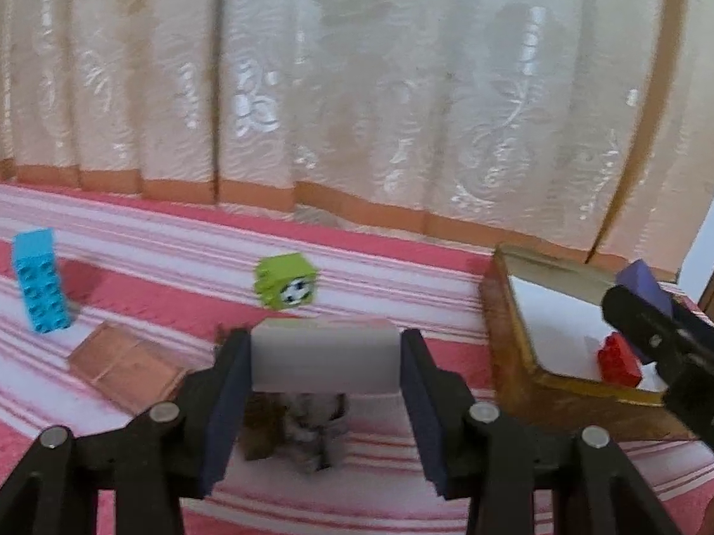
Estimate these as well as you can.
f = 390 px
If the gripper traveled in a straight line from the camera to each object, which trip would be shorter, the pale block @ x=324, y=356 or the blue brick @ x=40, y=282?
The pale block
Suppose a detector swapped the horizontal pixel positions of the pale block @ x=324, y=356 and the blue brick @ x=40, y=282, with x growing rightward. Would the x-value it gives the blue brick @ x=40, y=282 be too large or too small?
Too large
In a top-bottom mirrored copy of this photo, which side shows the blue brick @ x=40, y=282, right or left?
Left
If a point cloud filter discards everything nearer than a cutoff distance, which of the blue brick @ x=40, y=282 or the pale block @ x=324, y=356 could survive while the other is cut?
The blue brick
